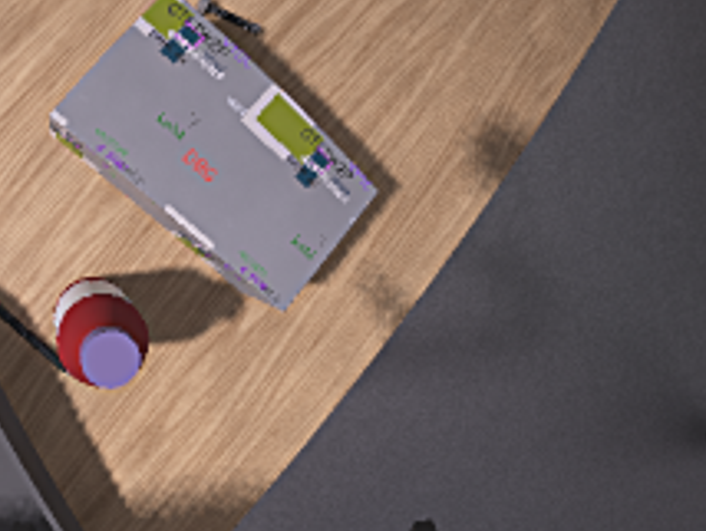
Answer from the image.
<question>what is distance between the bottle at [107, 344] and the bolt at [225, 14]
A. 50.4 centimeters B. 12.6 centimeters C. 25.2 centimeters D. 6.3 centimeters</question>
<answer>C</answer>
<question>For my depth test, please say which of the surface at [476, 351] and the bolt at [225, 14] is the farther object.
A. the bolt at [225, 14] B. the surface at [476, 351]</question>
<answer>B</answer>
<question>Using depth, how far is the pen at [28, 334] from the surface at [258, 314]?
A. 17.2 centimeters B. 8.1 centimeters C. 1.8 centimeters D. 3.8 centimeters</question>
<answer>A</answer>
